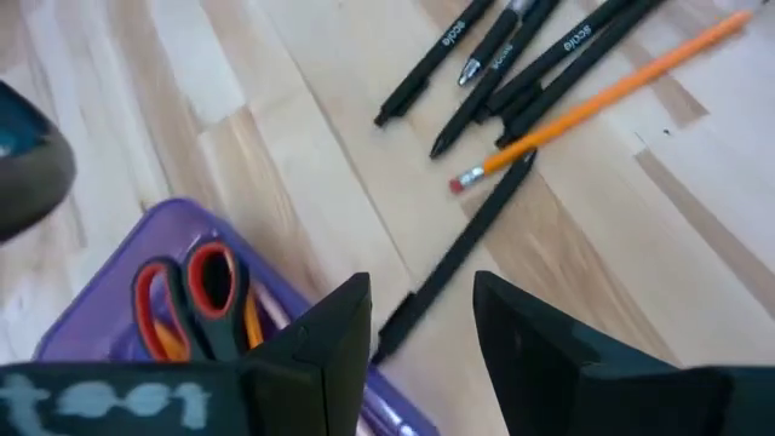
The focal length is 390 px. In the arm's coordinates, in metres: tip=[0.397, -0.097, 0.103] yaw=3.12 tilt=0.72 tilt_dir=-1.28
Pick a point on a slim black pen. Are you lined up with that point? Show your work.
Slim black pen: pixel (458, 120)
Where the gripper would land if it went straight down: (463, 321)
Gap right in the image ≈ 0.005 m
Gap up in the image ≈ 0.113 m
Image right, in the arm's axes = (cos(yaw), sin(yaw)) = (cos(3.12), sin(3.12)) = (-1.000, 0.022)
Image up, in the arm's axes = (-sin(yaw), cos(yaw)) = (-0.022, -1.000)
Move = gap right * image right + gap up * image up = 0.005 * (-1.000, 0.022) + 0.113 * (-0.022, -1.000) = (-0.007, -0.113) m
Goal = tip + move = (0.397, -0.097) + (-0.007, -0.113) = (0.390, -0.210) m
Length of the move = sqrt((-0.007)^2 + (-0.113)^2) = 0.113 m
Lined up (within 0.02 m)? 0.113 >= 0.02, so no
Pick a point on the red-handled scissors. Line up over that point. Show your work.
Red-handled scissors: pixel (206, 284)
Where the gripper would land if it went straight down: (463, 321)
Gap right in the image ≈ -0.141 m
Gap up in the image ≈ 0.022 m
Image right, in the arm's axes = (cos(yaw), sin(yaw)) = (cos(3.12), sin(3.12)) = (-1.000, 0.022)
Image up, in the arm's axes = (-sin(yaw), cos(yaw)) = (-0.022, -1.000)
Move = gap right * image right + gap up * image up = -0.141 * (-1.000, 0.022) + 0.022 * (-0.022, -1.000) = (0.141, -0.025) m
Goal = tip + move = (0.397, -0.097) + (0.141, -0.025) = (0.538, -0.122) m
Length of the move = sqrt(0.141^2 + (-0.025)^2) = 0.143 m
Lined up already (within 0.02 m)? 0.143 >= 0.02, so no
